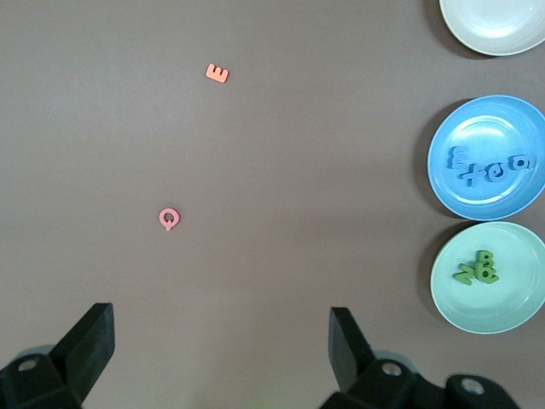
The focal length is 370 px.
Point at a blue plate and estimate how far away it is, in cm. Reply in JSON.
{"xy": [486, 149], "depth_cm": 58.6}
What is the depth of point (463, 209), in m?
0.591
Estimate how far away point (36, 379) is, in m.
0.098
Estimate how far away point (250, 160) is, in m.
0.607
